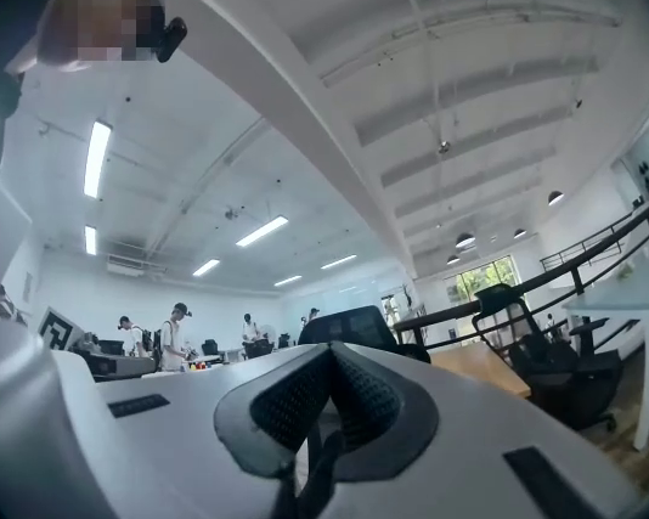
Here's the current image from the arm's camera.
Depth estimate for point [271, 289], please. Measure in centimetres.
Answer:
Depth: 661.9cm.
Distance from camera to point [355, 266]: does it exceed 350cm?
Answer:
Yes.
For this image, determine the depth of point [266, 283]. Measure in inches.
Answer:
The depth is 257.5in.
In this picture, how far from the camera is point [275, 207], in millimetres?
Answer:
3892mm, roughly.
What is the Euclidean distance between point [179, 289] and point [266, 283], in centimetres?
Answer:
Approximately 289.3cm.
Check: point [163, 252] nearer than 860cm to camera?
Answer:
Yes.
